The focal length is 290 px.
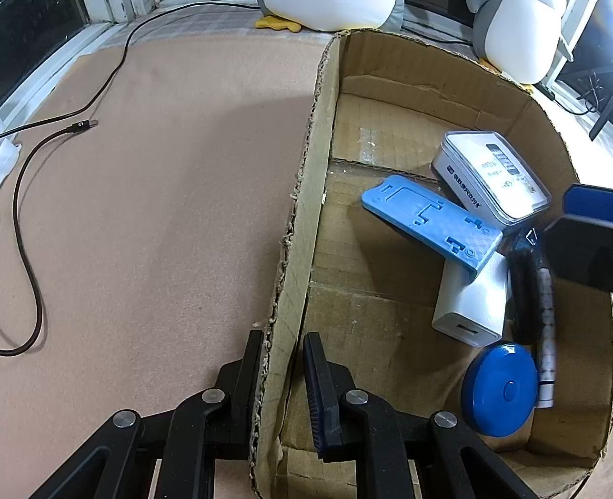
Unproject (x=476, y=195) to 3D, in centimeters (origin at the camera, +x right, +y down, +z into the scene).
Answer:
(9.8, -3.1, 14.6)

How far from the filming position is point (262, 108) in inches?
8.09

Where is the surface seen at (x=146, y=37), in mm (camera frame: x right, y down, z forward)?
(-210, -297, 279)

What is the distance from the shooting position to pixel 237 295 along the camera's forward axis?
144mm

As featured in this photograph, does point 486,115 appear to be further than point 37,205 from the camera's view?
Yes

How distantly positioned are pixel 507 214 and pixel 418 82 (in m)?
0.129

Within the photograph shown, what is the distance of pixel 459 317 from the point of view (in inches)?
4.65

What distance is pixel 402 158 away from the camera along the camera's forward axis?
0.183 meters

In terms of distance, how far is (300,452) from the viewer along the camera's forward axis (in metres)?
0.108

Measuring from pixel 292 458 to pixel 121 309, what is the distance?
11.7 centimetres

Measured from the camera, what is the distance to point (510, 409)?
0.347 feet

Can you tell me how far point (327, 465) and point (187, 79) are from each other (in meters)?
0.305

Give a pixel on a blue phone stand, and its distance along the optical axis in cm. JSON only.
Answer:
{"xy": [430, 223], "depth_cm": 14.2}

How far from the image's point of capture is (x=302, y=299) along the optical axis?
5.02 inches

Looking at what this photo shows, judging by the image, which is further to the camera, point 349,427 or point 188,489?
point 349,427

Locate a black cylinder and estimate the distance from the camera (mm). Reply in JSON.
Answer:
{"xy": [523, 290], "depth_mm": 132}

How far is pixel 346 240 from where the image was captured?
0.157 m

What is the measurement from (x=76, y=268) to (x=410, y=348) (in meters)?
0.198

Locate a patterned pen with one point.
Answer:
(544, 333)

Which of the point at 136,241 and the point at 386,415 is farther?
the point at 136,241

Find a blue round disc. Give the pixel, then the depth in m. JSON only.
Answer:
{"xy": [499, 390], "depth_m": 0.111}

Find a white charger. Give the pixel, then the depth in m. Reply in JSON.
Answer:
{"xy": [470, 304], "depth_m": 0.118}

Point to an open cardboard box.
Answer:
(306, 185)
